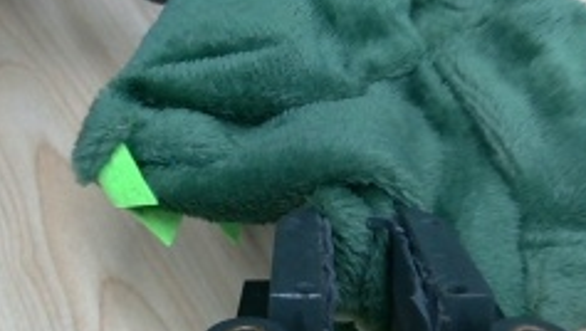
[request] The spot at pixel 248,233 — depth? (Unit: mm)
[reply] Close to 172 millimeters.
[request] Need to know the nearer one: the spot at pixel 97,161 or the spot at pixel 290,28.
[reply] The spot at pixel 97,161 sits closer.
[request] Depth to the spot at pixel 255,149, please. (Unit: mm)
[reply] About 111 millimeters from the camera.
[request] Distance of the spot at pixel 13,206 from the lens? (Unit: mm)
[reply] Somewhere near 171 millimeters.
